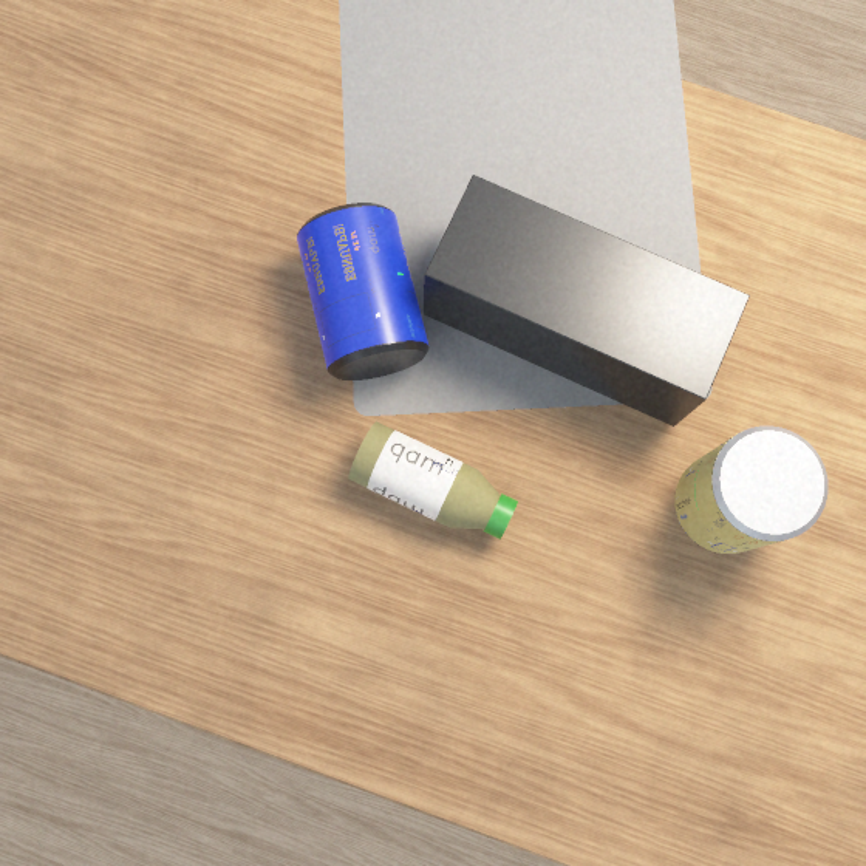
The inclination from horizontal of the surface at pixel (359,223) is 14°.
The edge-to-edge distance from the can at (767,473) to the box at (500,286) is 30 mm.
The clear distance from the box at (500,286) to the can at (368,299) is 5 mm.
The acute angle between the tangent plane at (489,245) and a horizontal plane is 0°.
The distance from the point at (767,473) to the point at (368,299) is 286 mm.
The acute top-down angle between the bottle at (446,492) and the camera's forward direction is 68°.
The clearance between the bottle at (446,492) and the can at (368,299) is 36 mm.
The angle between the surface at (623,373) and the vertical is 0°.
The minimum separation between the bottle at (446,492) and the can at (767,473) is 116 mm.
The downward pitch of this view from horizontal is 79°.
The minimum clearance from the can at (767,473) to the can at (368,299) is 204 mm.
